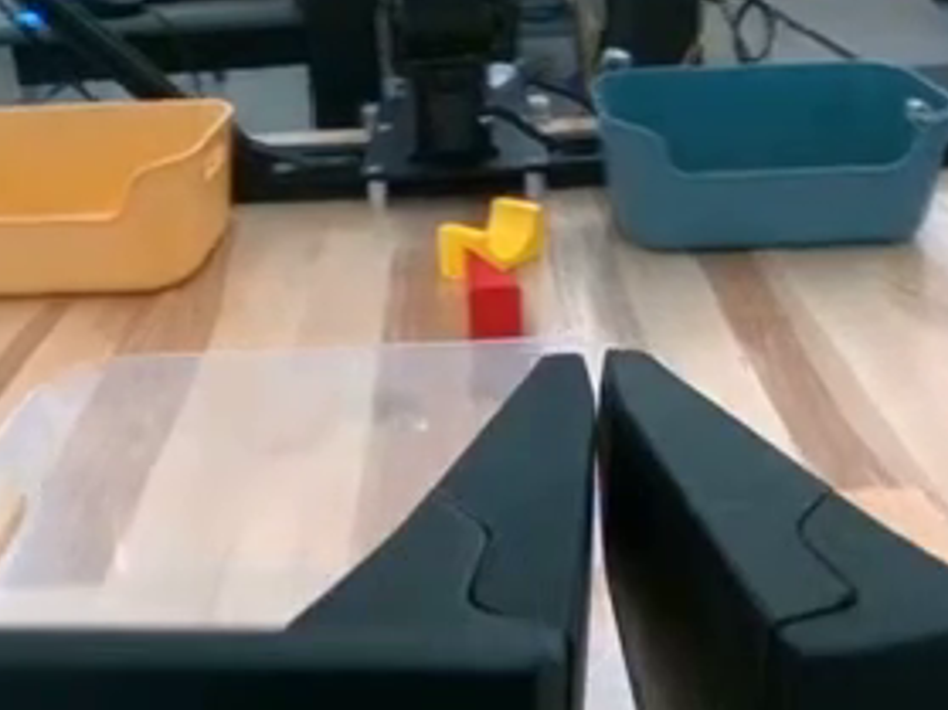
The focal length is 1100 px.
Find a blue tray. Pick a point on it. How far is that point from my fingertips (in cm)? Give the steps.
Where the fingertips would meet: pixel (590, 403), depth ≈ 10.9 cm
Blue tray: pixel (752, 123), depth ≈ 75.0 cm
Forward = object depth − fingertip depth = 75.0 − 10.9 = 64.1 cm
Right of the fingertips ≈ 17.3 cm
Down from the fingertips ≈ -8.1 cm
Straight-line distance = √(forward² + right² + down²) = √(64.1² + 17.3² + (-8.1)²) = 66.9 cm
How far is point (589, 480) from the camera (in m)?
0.08
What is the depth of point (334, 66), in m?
1.18
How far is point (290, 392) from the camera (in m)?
0.49
